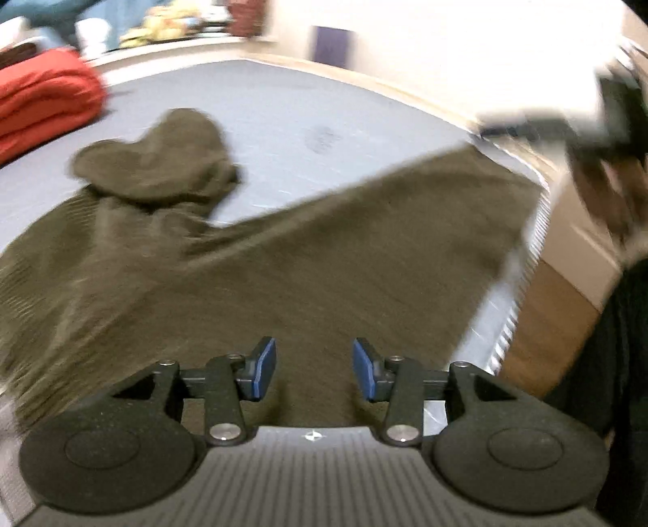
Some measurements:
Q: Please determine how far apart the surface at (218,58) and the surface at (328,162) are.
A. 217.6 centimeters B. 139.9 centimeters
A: B
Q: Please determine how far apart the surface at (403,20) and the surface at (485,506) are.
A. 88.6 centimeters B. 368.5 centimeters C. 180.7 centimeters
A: C
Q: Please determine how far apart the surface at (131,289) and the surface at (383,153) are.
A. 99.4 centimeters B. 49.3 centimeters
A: B
